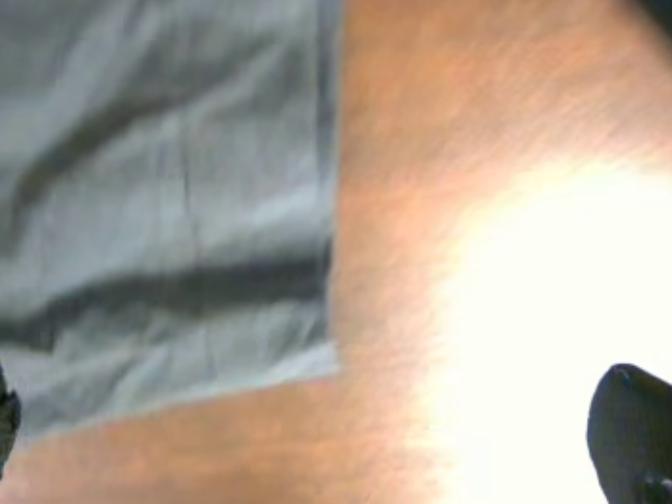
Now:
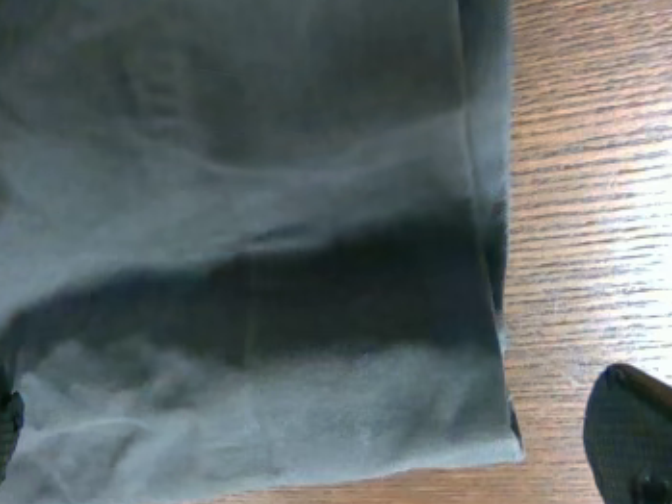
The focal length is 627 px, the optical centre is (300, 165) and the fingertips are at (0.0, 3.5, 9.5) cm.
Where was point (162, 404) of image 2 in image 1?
[153, 341]
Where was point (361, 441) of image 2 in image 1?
[258, 355]
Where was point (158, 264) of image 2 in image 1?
[149, 269]
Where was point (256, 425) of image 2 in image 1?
[204, 350]
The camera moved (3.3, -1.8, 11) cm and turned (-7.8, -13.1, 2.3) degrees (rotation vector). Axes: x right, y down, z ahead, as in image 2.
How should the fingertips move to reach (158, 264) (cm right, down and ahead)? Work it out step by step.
Same point in image 1: (149, 269)
Lens distortion: small
With the camera's turn undone = (149, 269) rotated by (7.8, 13.1, -2.3) degrees = (299, 184)
Parallax in x = 299 − 158 = 141 px
Pixels from centre = 299 − 300 = -1 px
Depth = (focal length × move right − pixels from centre × move ahead) ÷ parallax = (627 × 3.3 − (-1) × 11) ÷ 141 = (2069.1 − (-11)) ÷ 141 = 2080.1 ÷ 141 = 14.8 cm
Right of the camera = (x − centre x) × depth ÷ focal length = (158 − 300) × 14.8 ÷ 627 = -3.4 cm
Down from the camera = (y − centre y) × depth ÷ focal length = (264 − 165) × 14.8 ÷ 627 = 2.3 cm
Offset = (right, down, depth) − fingertips = (-3.4, 2.3, 14.8) − (0.0, 3.5, 9.5) = (-3.4, -1.2, 5.3) cm
Would the fingertips close on that exact spot? no
